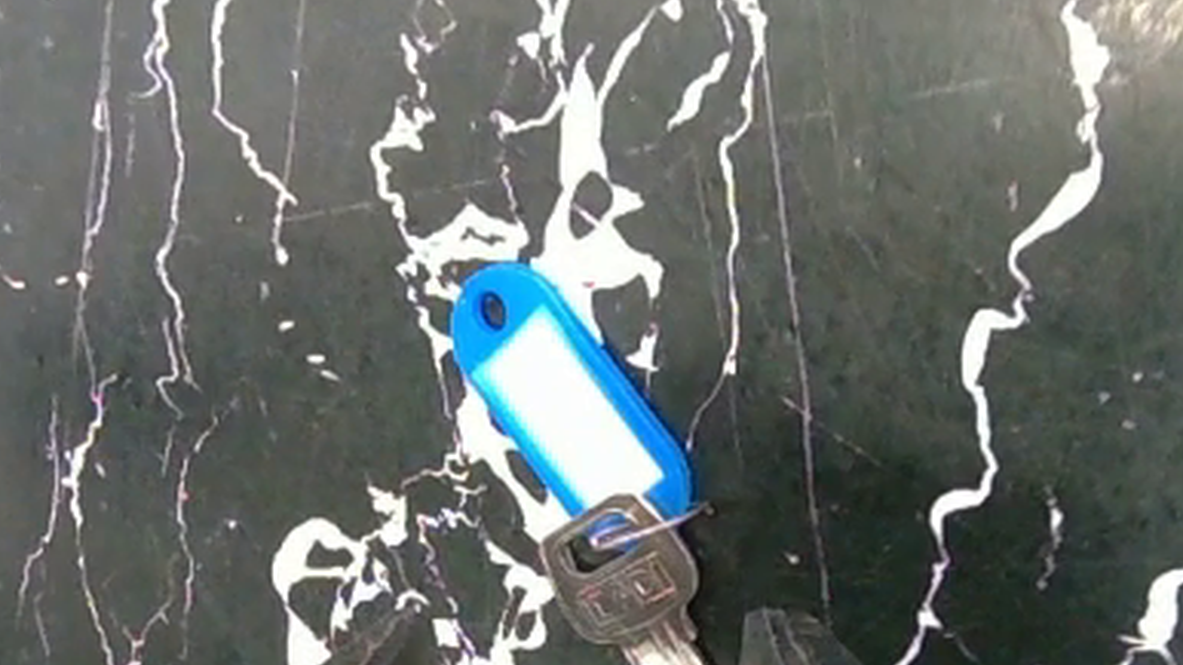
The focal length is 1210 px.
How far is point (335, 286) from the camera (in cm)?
19.5
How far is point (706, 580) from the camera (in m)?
0.180
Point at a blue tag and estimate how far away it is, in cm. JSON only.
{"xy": [583, 430], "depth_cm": 17.9}
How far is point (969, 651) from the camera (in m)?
0.165
